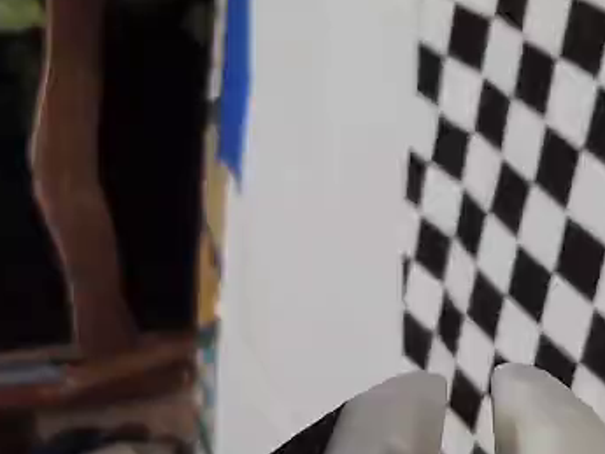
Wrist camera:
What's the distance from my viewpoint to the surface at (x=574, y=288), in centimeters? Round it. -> 28 centimeters
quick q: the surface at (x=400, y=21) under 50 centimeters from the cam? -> Yes
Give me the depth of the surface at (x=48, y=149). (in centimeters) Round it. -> 77 centimeters
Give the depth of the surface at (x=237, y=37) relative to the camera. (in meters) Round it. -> 0.53 meters
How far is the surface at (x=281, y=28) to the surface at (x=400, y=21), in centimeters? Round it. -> 12 centimeters
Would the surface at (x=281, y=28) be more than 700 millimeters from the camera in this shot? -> No
